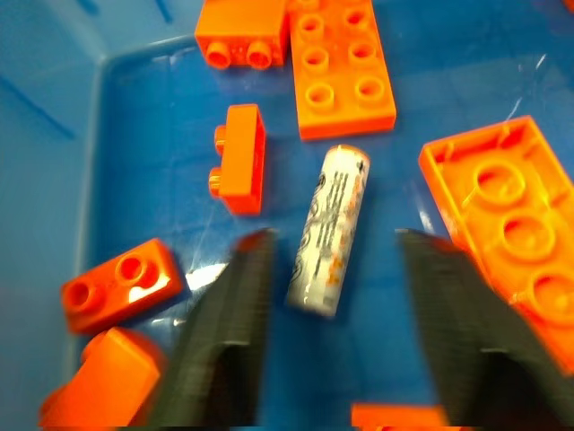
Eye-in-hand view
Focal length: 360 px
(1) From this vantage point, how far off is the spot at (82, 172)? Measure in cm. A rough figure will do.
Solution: Somewhere near 13 cm.
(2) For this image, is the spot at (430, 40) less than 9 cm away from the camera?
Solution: No.
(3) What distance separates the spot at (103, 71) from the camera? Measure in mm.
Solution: 152 mm from the camera.
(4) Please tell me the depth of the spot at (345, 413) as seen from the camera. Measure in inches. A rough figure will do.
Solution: The spot at (345, 413) sits about 4 in away.
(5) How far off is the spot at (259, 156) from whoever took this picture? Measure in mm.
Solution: Approximately 120 mm.
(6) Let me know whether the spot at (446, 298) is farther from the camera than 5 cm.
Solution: Yes.
